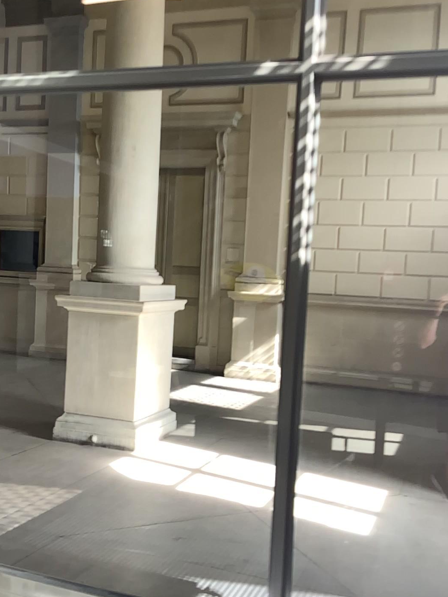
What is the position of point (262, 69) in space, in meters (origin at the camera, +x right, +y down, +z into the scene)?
(0.14, -0.82, 2.44)

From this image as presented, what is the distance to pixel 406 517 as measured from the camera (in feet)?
14.8

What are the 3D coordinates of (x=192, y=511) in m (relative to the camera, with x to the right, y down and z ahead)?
(-0.21, 1.42, 4.48)

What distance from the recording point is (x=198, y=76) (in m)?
2.61

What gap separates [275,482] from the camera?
2.36 meters

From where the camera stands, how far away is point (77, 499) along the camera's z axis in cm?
462

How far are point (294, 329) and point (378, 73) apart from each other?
899 millimetres

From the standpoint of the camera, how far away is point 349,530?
4.25 metres

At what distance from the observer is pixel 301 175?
2.29 m

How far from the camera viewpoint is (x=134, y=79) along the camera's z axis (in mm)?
2558

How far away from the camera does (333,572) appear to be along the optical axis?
144 inches

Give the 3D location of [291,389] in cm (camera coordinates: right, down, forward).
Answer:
(23, 32, 232)

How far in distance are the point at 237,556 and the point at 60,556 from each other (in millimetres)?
973

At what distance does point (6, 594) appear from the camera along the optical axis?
104 inches
